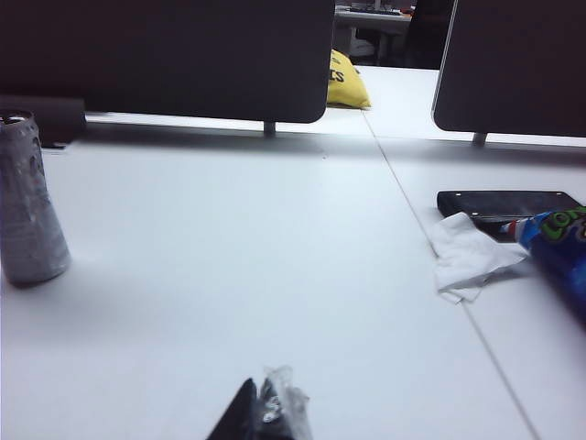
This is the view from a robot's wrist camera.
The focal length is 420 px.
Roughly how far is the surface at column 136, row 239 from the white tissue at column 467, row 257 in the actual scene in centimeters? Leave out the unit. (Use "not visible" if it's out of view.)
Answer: 35.2
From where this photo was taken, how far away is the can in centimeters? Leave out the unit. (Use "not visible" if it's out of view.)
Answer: 34.6
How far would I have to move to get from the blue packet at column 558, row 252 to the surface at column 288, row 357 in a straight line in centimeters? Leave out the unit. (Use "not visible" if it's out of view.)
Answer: 27.9
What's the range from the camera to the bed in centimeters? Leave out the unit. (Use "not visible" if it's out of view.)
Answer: not visible
